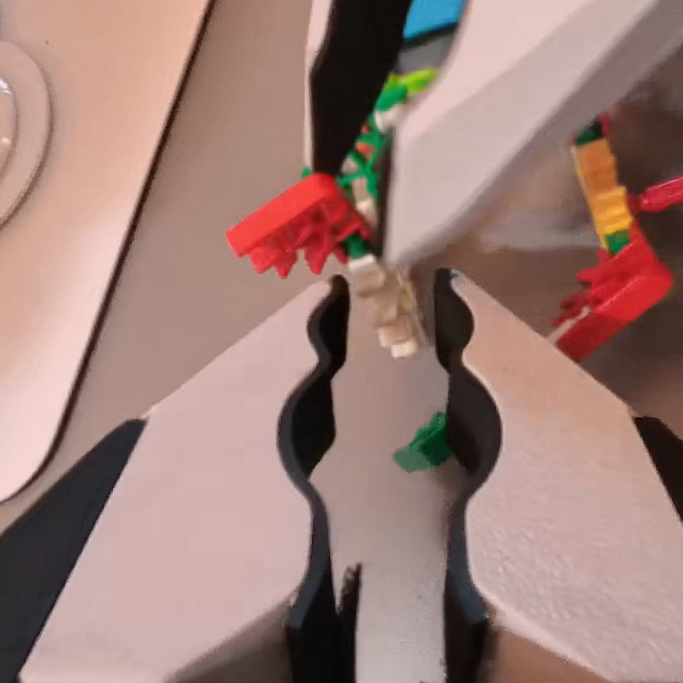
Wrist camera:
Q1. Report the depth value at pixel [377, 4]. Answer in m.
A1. 0.116 meters

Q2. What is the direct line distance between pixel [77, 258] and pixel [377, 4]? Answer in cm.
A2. 15.0 centimeters

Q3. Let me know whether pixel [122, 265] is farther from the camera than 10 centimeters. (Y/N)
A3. Y

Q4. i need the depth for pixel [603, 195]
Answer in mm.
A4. 143 millimeters

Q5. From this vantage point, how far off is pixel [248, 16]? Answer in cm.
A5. 23.3 centimeters

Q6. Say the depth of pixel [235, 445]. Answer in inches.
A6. 3.6 inches

